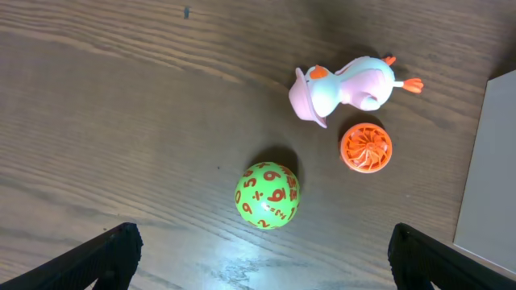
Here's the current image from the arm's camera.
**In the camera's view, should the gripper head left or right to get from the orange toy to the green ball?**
Left.

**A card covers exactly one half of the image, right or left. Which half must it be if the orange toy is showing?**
Left.

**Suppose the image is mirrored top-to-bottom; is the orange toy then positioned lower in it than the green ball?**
Yes.

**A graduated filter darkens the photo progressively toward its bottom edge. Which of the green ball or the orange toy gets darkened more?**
The green ball.

